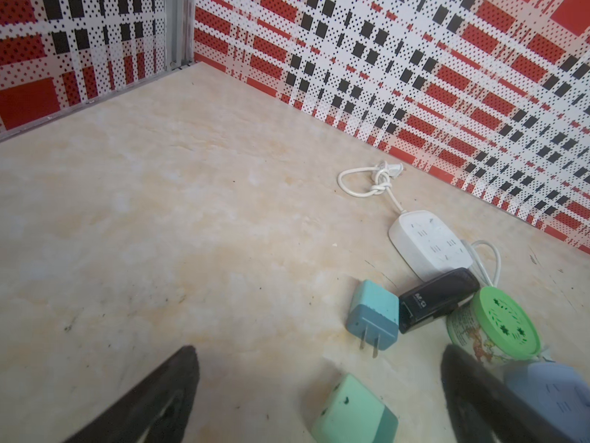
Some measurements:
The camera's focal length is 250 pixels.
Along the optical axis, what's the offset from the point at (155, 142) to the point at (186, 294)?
-10.6 cm.

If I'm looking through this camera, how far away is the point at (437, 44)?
44.3 cm.

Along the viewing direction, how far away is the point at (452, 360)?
8.2 cm.

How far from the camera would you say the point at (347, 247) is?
30.0 cm.

